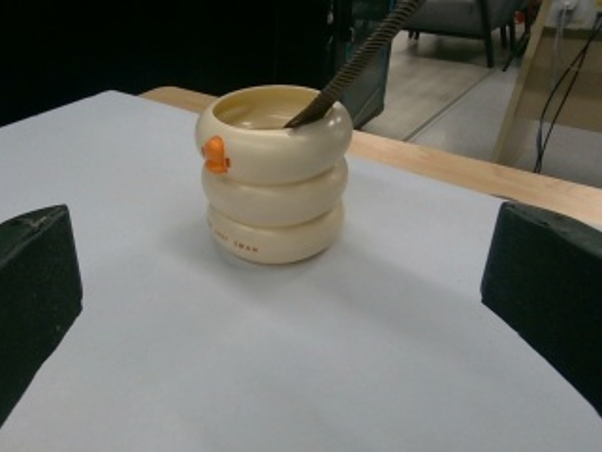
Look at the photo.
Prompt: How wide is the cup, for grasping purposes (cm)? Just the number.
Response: 9.6

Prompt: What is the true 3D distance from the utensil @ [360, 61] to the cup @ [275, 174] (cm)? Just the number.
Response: 7.9

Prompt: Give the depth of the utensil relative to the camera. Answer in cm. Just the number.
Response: 23.1

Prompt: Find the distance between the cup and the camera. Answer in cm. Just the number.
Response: 24.1

